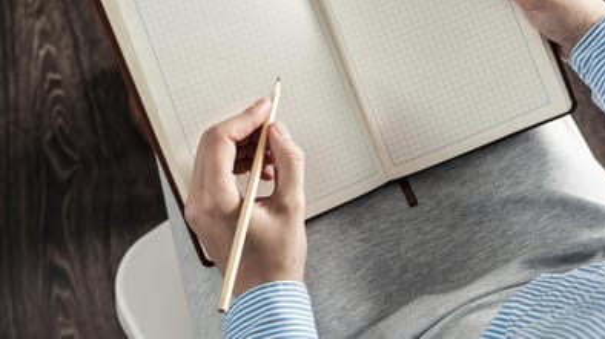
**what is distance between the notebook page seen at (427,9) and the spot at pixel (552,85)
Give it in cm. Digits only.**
10.7

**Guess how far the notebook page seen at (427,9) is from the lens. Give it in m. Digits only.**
0.898

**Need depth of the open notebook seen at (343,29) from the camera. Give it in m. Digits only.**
0.893

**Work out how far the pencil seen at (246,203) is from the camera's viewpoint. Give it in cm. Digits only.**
80.1

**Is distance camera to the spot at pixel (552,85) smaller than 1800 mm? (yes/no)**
yes

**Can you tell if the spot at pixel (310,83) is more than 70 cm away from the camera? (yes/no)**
yes

